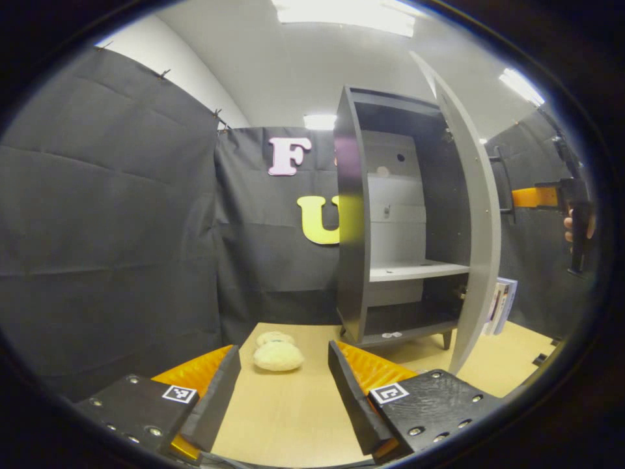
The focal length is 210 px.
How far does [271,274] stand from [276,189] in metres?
0.58

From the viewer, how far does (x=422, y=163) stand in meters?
0.79

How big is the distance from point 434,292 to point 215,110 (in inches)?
73.75

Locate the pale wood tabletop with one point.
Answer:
[287, 417]

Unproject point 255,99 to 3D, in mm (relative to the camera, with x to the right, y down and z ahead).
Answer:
(-755, -2321, 2444)

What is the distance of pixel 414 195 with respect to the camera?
825 mm

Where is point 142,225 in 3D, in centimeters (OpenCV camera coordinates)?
(-65.1, -4.2, 60.6)

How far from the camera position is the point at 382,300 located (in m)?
0.77

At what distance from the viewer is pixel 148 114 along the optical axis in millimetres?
569

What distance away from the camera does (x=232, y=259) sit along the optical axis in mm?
1088

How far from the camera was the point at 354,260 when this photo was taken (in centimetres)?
60.6

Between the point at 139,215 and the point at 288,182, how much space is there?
2.951ft

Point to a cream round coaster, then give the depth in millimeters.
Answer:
[278, 355], 492 millimeters

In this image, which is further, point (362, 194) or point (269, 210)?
point (269, 210)

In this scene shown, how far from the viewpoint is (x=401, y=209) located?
2.693 feet

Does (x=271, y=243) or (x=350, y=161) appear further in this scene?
(x=271, y=243)

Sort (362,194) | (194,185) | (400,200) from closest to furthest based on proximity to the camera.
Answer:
(362,194), (400,200), (194,185)

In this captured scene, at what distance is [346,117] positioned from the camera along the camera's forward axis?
1.939ft

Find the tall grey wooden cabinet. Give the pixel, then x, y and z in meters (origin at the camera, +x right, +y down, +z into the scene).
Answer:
(378,215), at (0.271, -0.088, 0.817)

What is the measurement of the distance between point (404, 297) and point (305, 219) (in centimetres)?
73.3
